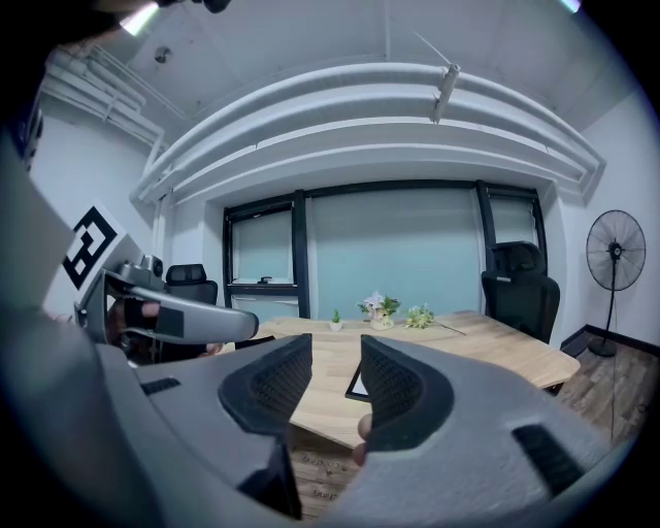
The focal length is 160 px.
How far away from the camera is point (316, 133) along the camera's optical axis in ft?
2.98

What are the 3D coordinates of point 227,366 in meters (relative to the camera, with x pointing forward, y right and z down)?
(0.060, -0.052, 0.053)

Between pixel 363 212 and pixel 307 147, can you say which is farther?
pixel 363 212

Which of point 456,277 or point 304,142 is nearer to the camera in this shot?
point 304,142

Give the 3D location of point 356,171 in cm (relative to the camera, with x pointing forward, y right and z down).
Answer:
(106.0, 18.4, -66.1)

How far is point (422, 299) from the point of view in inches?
46.12

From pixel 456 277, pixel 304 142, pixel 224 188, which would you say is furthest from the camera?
pixel 224 188

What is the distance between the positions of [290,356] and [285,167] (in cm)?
130.9

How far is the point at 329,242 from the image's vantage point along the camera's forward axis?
53.52 inches

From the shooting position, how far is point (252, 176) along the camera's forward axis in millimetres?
1145

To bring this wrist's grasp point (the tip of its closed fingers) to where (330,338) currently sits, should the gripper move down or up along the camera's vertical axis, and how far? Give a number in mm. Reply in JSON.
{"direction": "down", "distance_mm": 324}

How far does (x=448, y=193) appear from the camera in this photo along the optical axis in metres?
1.14

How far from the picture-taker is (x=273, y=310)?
4.641ft

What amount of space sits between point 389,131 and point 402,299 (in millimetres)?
1288

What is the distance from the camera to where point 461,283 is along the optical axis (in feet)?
3.59

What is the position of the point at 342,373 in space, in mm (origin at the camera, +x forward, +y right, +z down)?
(438, 36, 370)

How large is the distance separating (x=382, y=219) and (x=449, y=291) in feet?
2.78

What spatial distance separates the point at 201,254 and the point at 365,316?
64.55 inches

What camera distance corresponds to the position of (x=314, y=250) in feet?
4.54

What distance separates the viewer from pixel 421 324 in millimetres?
697

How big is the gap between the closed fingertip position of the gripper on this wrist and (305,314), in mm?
1259

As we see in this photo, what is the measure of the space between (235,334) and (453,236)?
1534mm

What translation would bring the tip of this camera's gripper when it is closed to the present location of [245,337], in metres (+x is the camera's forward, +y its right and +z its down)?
(0.003, -0.063, 0.010)

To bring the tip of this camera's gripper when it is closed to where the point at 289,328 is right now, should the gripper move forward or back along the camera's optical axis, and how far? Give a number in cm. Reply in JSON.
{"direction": "forward", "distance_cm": 73.3}

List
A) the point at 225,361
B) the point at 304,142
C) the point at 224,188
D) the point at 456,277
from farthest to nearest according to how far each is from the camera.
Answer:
the point at 224,188, the point at 456,277, the point at 304,142, the point at 225,361

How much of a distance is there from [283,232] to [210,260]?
2.650 ft

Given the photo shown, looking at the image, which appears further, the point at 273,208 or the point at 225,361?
the point at 273,208
